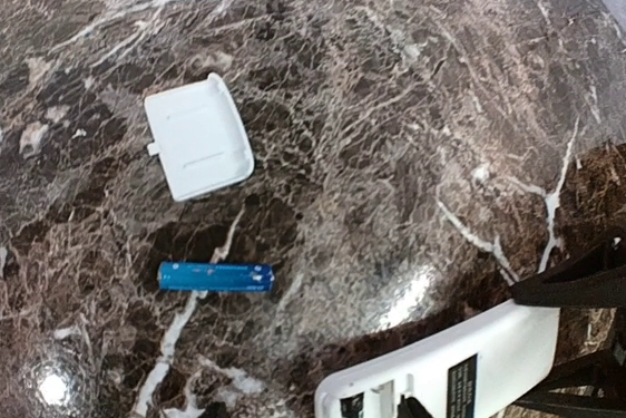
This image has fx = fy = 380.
Is the width of the small white cover near column 202, row 147 above 80 mm? Answer: no
Depth estimate for the small white cover near column 202, row 147, please. A rough figure will do. Answer: 152 mm
How far is the blue battery near column 177, row 275 from where the picture was taken? A rough figure will do. Answer: 132 mm
